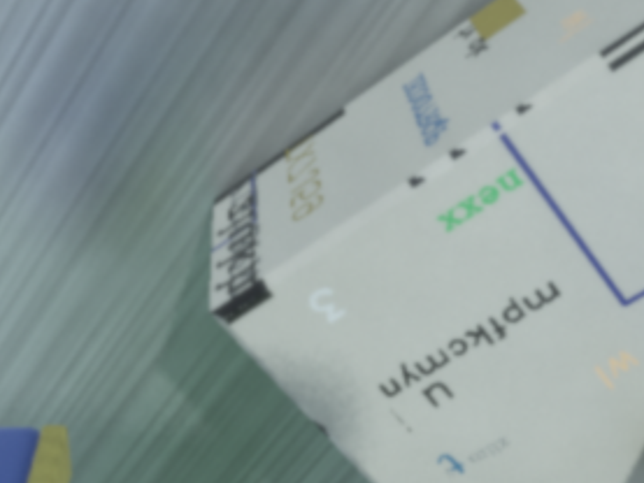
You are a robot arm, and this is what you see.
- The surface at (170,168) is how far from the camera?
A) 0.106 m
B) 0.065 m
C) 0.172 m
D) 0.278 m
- A
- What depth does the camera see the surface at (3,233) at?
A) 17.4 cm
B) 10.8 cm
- B
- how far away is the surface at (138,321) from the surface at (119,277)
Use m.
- 0.006 m
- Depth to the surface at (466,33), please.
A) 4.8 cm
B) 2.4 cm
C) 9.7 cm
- C
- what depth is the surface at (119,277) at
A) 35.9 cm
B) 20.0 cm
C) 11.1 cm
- C
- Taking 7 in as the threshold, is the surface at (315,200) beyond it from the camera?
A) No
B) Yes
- A
